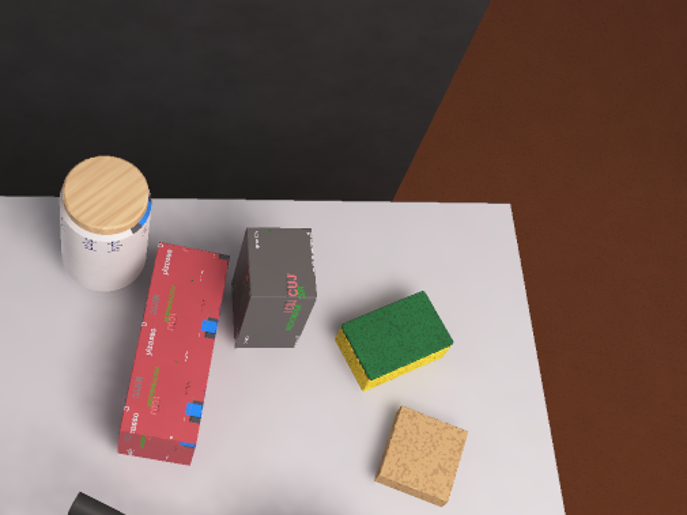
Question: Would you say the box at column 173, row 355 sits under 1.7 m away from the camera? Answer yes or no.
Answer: yes

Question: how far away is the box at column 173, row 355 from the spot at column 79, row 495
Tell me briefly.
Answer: Straight line: 0.18 m.

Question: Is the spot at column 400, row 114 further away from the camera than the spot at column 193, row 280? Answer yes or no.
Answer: yes

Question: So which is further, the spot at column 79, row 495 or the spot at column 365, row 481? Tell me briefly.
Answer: the spot at column 365, row 481

